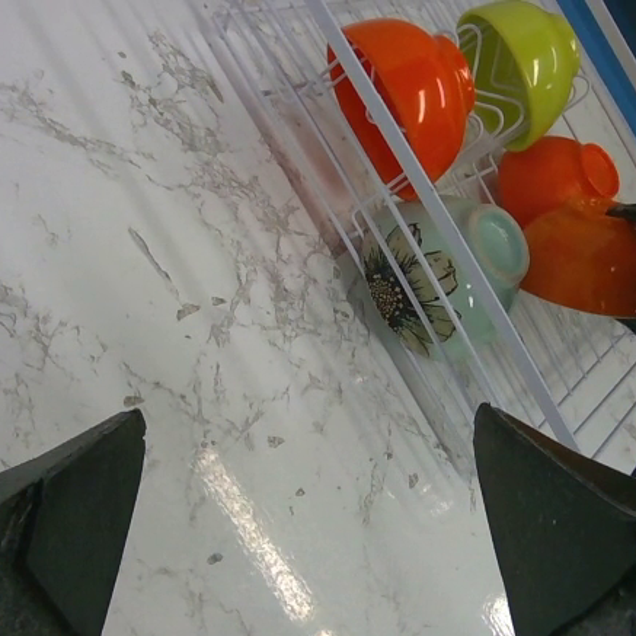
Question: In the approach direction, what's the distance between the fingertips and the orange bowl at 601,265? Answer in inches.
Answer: Roughly 7.9 in ahead of the tips.

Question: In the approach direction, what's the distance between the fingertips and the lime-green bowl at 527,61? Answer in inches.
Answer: Roughly 12.6 in ahead of the tips.

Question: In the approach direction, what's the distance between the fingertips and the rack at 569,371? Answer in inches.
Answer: Roughly 8.7 in ahead of the tips.

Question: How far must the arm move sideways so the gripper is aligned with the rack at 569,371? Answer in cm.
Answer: Maybe 22.6 cm to the right.

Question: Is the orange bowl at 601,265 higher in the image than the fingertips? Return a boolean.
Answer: True.

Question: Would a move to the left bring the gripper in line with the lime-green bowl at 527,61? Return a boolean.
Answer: False

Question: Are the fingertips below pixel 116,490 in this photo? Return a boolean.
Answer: False.

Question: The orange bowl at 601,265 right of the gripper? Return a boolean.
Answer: True

